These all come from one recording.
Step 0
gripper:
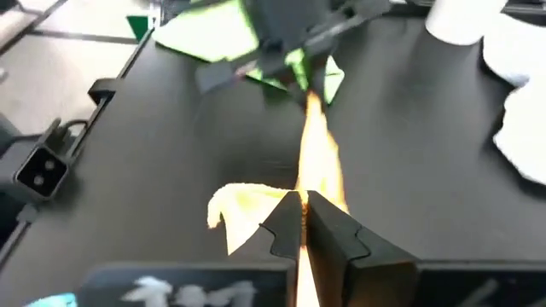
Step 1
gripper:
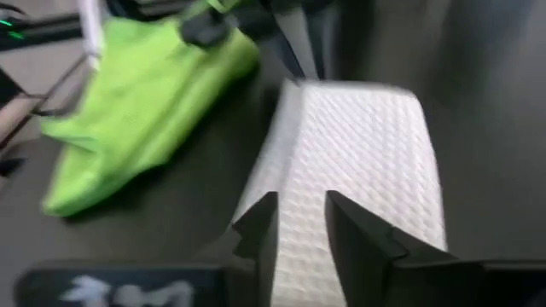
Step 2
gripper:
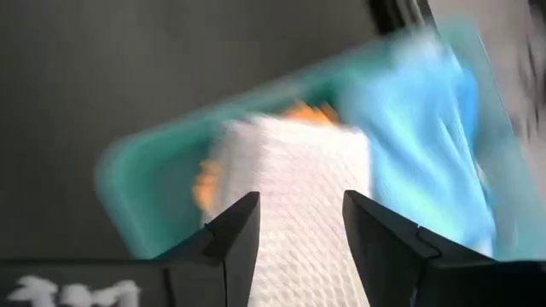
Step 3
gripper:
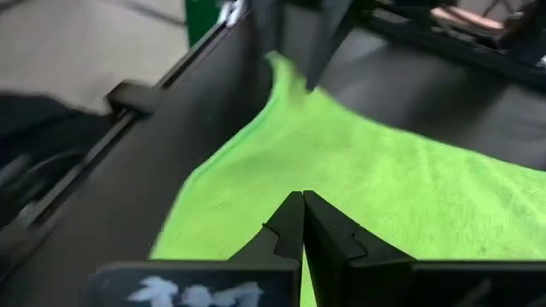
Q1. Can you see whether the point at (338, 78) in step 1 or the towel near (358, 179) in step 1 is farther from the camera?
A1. The point at (338, 78) in step 1.

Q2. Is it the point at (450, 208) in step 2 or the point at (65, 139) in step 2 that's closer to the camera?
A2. The point at (65, 139) in step 2.

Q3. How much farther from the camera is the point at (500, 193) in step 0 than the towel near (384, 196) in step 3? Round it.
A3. 9 cm.

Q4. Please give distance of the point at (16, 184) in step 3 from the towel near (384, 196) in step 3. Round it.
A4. 23 cm.

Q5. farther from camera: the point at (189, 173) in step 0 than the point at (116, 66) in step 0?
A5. No.

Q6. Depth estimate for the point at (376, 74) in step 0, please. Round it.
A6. 41 cm.

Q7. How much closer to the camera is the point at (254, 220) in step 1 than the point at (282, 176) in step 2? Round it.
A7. 9 cm.

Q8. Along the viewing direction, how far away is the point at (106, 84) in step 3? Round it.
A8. 132 cm.

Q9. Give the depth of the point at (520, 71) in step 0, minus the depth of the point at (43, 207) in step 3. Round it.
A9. 22 cm.

